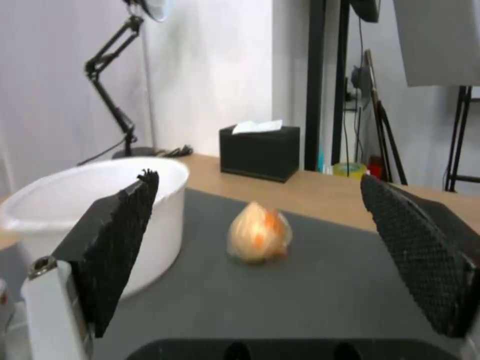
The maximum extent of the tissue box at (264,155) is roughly 223 mm.
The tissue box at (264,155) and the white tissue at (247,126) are 79 mm apart.
